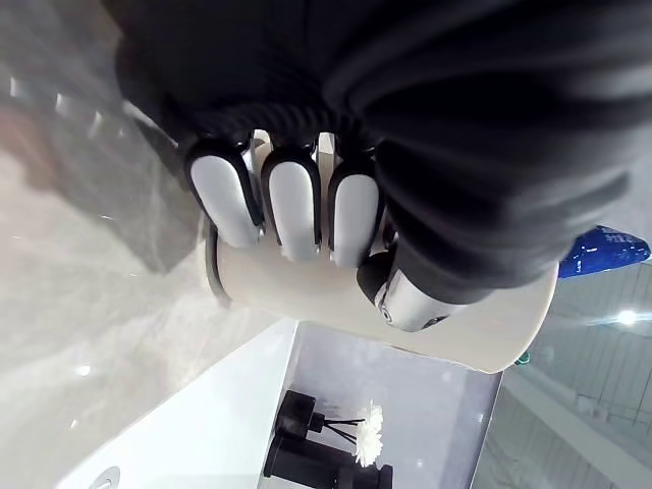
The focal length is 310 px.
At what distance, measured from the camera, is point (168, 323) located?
0.474 feet

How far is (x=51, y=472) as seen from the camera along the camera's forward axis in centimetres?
9.2

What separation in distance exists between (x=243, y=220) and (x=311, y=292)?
51mm

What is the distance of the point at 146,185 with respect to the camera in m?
0.11

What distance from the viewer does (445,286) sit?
0.07 meters

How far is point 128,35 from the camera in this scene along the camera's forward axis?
0.09 metres

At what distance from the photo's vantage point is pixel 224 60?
0.209ft

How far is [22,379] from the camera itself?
3.07 inches

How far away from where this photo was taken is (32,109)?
70 millimetres

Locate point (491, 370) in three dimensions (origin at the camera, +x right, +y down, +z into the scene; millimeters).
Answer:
(69, 50, 135)

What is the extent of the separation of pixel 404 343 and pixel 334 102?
107 millimetres

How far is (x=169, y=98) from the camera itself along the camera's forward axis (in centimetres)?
11.1

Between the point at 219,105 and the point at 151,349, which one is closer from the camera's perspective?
the point at 219,105

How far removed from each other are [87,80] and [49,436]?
0.345 feet

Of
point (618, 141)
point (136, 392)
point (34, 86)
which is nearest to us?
point (618, 141)

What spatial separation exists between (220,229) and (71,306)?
0.159 feet

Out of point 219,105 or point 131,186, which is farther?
point 131,186

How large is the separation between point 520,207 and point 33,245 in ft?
0.35

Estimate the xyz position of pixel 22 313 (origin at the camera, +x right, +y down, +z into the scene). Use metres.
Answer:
(-0.078, 0.014, 0.075)

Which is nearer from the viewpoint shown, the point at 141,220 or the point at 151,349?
the point at 141,220

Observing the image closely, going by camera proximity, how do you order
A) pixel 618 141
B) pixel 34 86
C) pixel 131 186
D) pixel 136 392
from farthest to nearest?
pixel 136 392, pixel 131 186, pixel 34 86, pixel 618 141

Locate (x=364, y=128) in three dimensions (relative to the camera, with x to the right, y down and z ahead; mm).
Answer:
(7, -29, 70)
